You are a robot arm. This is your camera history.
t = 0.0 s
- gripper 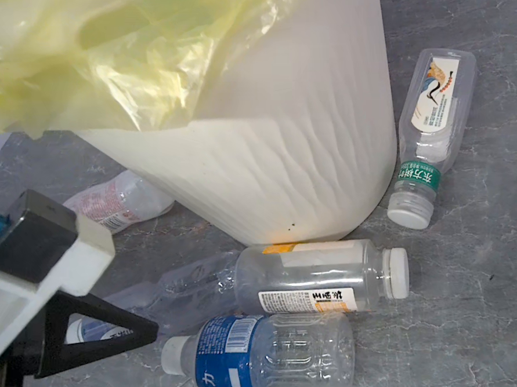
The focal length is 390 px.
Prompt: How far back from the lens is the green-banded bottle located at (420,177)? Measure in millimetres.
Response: 326 mm

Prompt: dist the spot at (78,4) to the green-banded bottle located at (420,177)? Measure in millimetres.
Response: 268 mm

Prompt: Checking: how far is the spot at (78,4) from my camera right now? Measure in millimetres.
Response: 160 mm

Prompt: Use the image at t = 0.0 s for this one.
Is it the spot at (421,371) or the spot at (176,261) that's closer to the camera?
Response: The spot at (421,371)

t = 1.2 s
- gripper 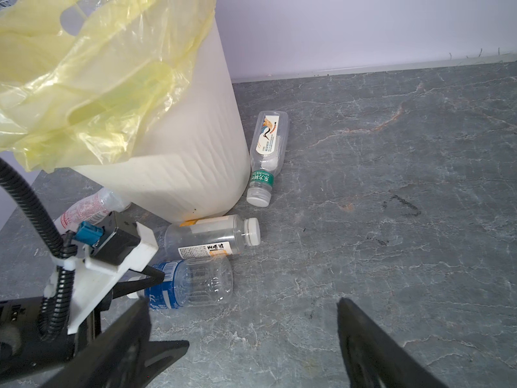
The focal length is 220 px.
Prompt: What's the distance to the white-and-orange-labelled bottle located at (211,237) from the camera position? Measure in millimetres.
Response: 326 mm

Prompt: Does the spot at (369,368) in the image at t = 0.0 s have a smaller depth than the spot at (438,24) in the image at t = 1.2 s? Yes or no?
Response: Yes

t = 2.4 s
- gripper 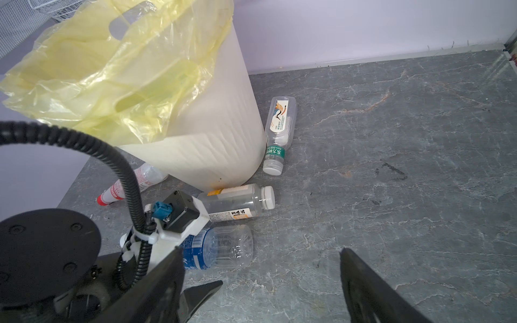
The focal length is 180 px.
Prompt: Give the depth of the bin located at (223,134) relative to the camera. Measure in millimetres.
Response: 272 mm

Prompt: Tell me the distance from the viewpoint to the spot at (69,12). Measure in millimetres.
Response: 396 mm

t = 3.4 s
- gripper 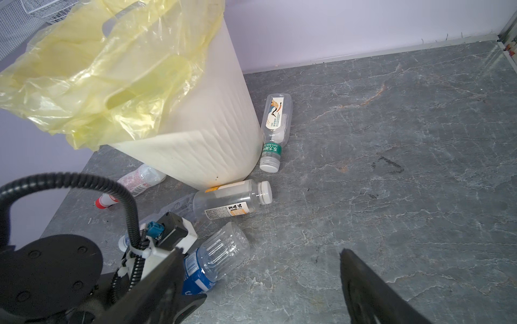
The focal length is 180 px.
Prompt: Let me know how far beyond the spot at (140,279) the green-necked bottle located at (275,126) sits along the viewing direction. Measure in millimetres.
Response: 164 mm

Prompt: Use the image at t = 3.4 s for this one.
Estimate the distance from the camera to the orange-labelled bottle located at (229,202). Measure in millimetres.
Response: 330 mm

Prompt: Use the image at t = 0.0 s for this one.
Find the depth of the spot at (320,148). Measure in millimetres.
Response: 269 mm

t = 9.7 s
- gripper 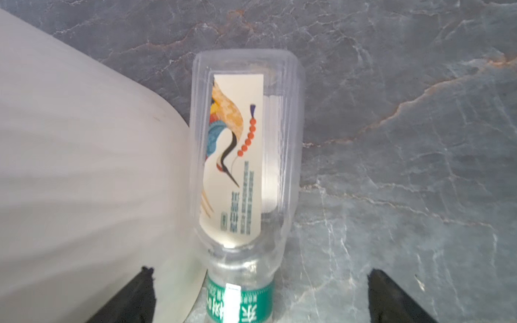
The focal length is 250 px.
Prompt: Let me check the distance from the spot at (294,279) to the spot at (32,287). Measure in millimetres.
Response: 137 mm

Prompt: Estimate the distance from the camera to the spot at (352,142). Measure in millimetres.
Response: 161 mm

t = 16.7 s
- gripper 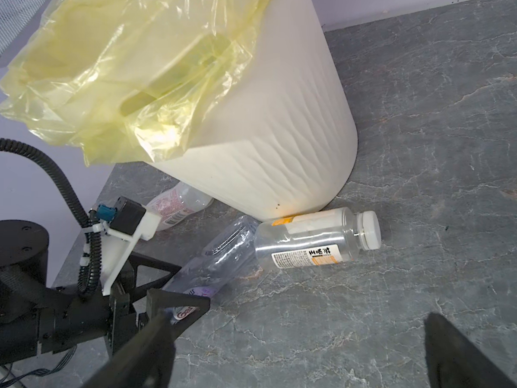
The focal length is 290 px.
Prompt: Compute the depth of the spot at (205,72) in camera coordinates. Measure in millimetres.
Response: 187 mm

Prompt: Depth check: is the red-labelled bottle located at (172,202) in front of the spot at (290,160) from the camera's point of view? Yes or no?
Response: No

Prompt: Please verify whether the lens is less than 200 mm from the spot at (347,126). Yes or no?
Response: No

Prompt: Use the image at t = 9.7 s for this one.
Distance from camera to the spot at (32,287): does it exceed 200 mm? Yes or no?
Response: No

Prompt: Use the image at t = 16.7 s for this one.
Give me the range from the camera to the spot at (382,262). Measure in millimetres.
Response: 330 mm

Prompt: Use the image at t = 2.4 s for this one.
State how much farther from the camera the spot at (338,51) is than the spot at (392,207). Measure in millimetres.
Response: 197 mm

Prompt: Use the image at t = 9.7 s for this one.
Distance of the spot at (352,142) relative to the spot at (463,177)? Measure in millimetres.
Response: 63 mm

